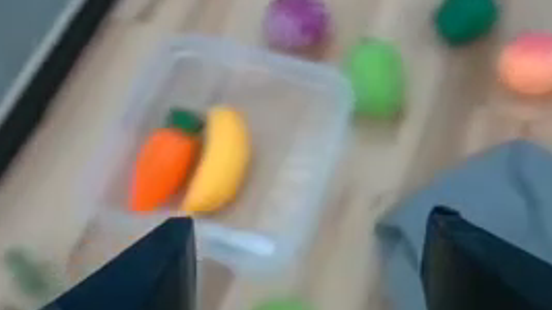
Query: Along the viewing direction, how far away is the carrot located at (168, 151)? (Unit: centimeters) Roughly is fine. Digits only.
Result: 52
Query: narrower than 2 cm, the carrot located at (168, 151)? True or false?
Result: false
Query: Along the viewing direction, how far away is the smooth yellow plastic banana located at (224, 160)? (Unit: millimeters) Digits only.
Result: 518
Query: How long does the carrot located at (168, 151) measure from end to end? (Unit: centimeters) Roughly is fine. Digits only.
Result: 9
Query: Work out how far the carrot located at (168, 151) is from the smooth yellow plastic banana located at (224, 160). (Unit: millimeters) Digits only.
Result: 44
